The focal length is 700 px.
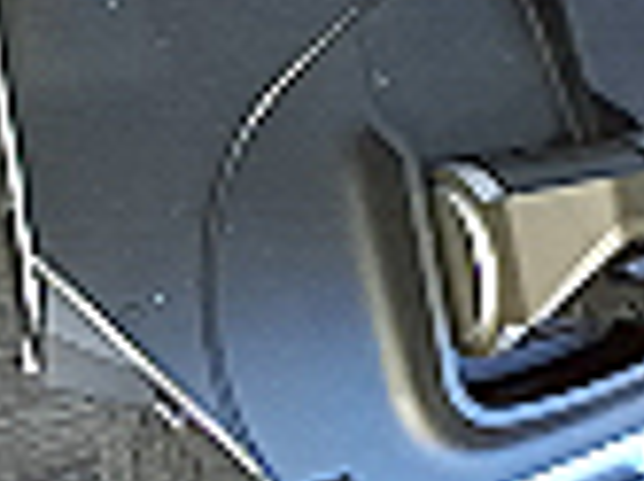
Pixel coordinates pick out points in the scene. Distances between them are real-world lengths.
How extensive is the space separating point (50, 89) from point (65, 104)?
0.012m

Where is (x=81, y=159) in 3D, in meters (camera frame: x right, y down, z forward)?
(-0.135, -0.047, 0.427)

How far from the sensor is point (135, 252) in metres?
0.427

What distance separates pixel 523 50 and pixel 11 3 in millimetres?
373

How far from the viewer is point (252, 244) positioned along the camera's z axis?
446mm

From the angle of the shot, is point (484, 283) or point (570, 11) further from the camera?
point (570, 11)

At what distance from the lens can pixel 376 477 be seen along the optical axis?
44.4 cm

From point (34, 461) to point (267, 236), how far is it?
0.395 m

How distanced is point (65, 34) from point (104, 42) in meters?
0.021

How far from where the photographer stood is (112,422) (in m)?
0.719

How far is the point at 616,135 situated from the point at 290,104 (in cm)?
23.7

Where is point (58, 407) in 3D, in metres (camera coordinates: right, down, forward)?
(-0.241, 0.156, 0.705)

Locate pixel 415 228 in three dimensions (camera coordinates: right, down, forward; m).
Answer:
(0.060, -0.007, 0.439)

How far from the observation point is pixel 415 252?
1.455ft

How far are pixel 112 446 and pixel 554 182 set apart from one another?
510 mm

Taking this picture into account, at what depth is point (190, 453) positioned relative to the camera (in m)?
0.741

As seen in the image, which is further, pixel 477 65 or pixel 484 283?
pixel 477 65

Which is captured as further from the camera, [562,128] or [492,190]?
[562,128]

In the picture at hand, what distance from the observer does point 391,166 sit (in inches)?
17.99

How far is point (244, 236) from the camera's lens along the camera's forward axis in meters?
0.445

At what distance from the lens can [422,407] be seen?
17.76 inches
